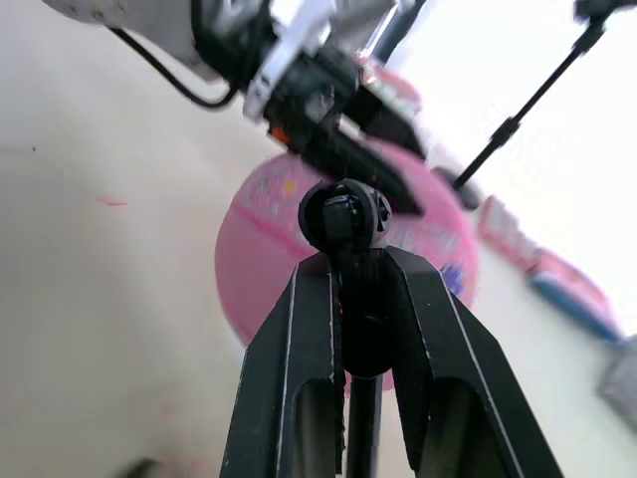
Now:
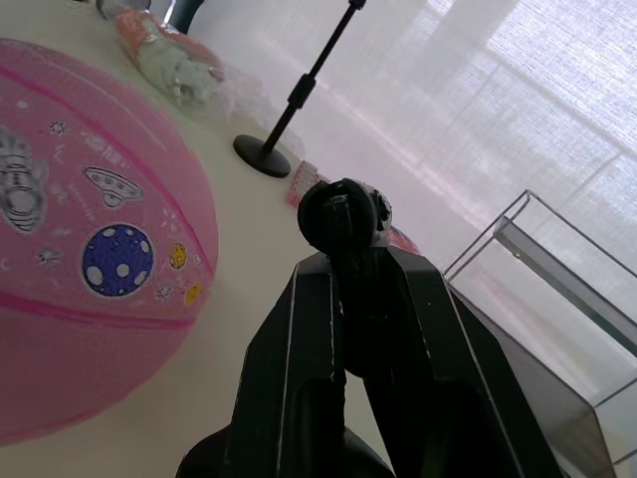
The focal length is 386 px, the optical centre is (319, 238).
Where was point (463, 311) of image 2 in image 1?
on the gripper
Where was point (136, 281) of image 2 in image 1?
hidden
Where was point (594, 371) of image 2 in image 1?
out of view
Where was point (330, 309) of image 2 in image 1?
on the gripper
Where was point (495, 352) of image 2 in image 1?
on the gripper
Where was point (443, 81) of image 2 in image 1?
out of view
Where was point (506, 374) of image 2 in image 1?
on the gripper
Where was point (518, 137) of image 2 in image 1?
out of view
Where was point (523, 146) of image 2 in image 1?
out of view
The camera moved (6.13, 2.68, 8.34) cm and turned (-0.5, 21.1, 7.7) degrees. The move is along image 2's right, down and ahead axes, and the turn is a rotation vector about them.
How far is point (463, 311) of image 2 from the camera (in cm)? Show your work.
Match in image 1: it moves with the camera, so can't triangulate
Depth ~ 6.7 cm
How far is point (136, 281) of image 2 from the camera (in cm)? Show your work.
Match in image 1: hidden, so can't triangulate
Depth ~ 14.9 cm
